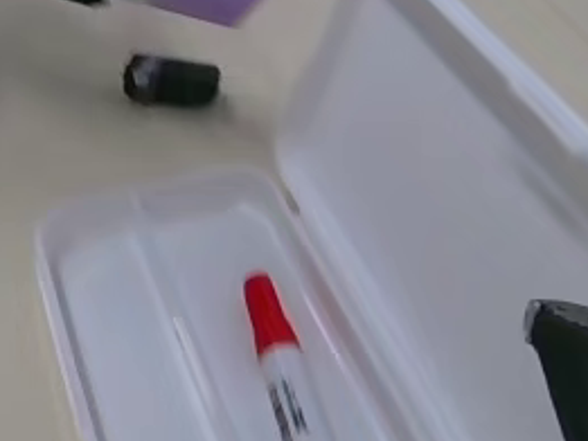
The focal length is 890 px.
I'd like the distance from the camera to the spot at pixel x=415, y=408. Measure in centimetres. Return JSON. -> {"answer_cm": 26}
What's the depth of the spot at pixel x=167, y=52 in this frame? Measure in centimetres. Return JSON. -> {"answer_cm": 39}
What is the distance between the camera and the spot at pixel x=350, y=104? Measure in centimetres. Return JSON. -> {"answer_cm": 29}
What's the depth to the spot at pixel x=352, y=412? Measure in centimetres. Return JSON. -> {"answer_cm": 27}
For the log: distance between the spot at pixel x=350, y=104 and the spot at pixel x=235, y=10? Measure in centimetres. Return JSON. -> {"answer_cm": 5}
